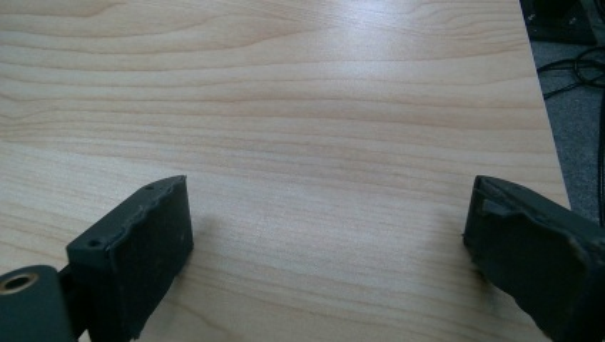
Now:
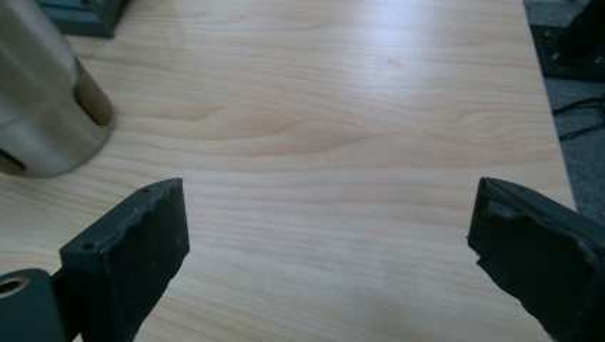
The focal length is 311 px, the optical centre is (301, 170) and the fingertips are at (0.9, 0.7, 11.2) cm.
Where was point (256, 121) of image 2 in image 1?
[162, 17]
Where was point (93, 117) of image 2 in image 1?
out of view
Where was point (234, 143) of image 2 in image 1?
[133, 40]
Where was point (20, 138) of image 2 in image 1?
out of view
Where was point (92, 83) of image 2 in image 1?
out of view
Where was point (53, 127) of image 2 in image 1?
out of view
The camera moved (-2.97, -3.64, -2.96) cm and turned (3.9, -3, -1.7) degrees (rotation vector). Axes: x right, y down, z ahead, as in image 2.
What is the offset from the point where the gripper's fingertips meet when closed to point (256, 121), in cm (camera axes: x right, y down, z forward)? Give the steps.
In image 1: (162, 17)
Lens distortion: small
Corrected for the turn = (162, 17) rotated by (-3.9, 3, 1.7) degrees = (189, 42)
Shift in y = 42 − 121 = -79 px
Pixels from centre = 42 − 170 = -128 px
Depth = (focal length × move down − pixels from centre × move ahead) / shift = (311 × (-3.64) − (-128) × (-2.96)) / (-79) = (-1132.04 − 378.88) / (-79) = -1510.92 / (-79) = 19.1 cm
Right of the camera = (x − centre x) × depth / focal length = (256 − 301) × 19.1 / 311 = -2.8 cm
Down from the camera = (y − centre y) × depth / focal length = (121 − 170) × 19.1 / 311 = -3.0 cm
Offset = (right, down, depth) − fingertips = (-2.8, -3.0, 19.1) − (0.9, 0.7, 11.2) = (-3.7, -3.7, 7.9) cm
Between the fingers? no
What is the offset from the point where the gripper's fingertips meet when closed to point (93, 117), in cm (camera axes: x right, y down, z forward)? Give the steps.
In image 1: out of view, so can't triangulate
Depth by eye ≈ 16.9 cm
Right of the camera = (x − centre x) × depth / focal length = (93 − 301) × 16.9 / 311 = -11.3 cm
Down from the camera = (y − centre y) × depth / focal length = (117 − 170) × 16.9 / 311 = -2.9 cm
Offset = (right, down, depth) − fingertips = (-11.3, -2.9, 16.9) − (0.9, 0.7, 11.2) = (-12.2, -3.6, 5.7) cm
Between the fingers? no
